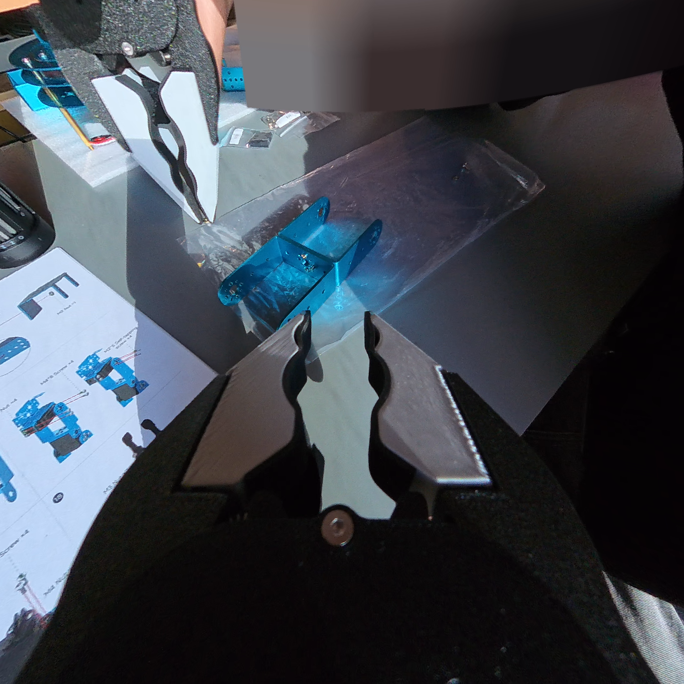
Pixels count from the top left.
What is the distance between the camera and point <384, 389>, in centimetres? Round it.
9
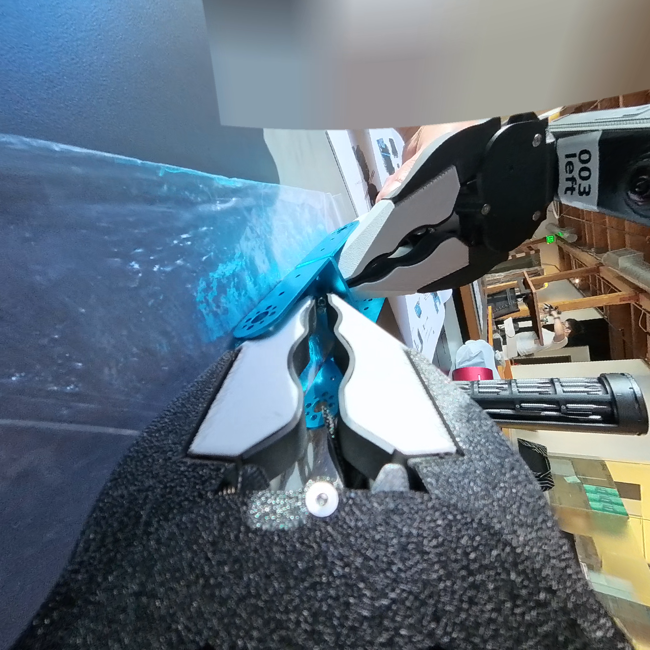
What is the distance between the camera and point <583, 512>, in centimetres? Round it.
354
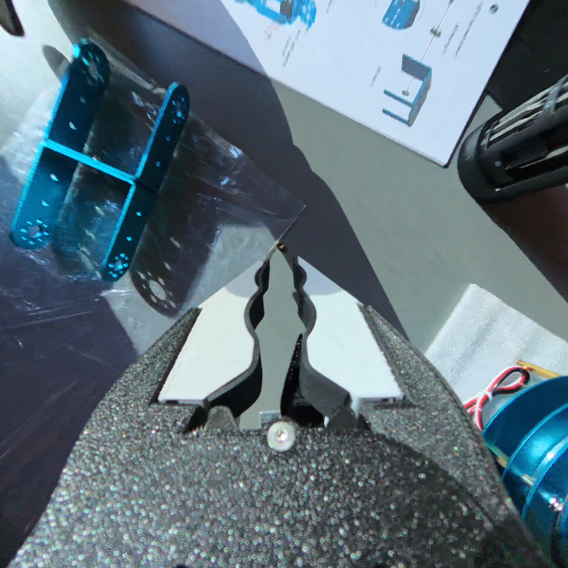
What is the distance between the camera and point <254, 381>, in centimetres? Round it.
7
